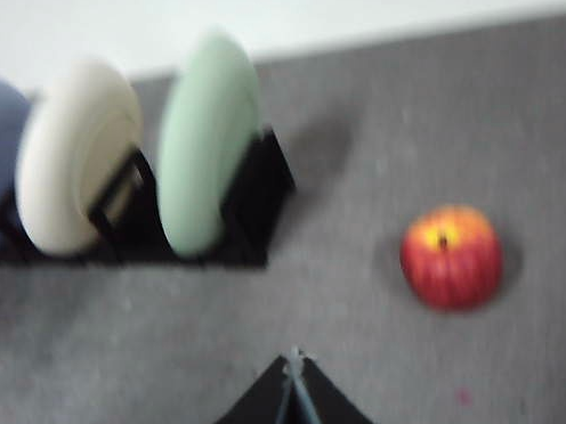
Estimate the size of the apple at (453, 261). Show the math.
True size ≈ 7.8 cm
Edge pixels: (429, 213), (476, 306)
Apparent size = sqrt((476 - 429)^2 + (306 - 213)^2) = 104 px
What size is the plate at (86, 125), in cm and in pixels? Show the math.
True size ≈ 18.1 cm
Edge pixels: (34, 242), (111, 69)
Apparent size = sqrt((111 - 34)^2 + (242 - 69)^2) = 189 px
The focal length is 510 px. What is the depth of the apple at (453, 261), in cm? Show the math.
Distance from the camera = focal length * true size / apparent size = 510 * 7.8 / 104 = 38.2 cm
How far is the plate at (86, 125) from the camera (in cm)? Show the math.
Distance from the camera = focal length * true size / apparent size = 510 * 18.1 / 189 = 48.8 cm
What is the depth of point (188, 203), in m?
0.394
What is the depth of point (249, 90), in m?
0.446
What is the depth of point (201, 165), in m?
0.386
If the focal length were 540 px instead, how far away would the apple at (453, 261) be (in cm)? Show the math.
Distance from the camera = focal length * true size / apparent size = 540 * 7.8 / 104 = 40.5 cm
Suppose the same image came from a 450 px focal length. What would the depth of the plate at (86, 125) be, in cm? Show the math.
Distance from the camera = focal length * true size / apparent size = 450 * 18.1 / 189 = 43.1 cm
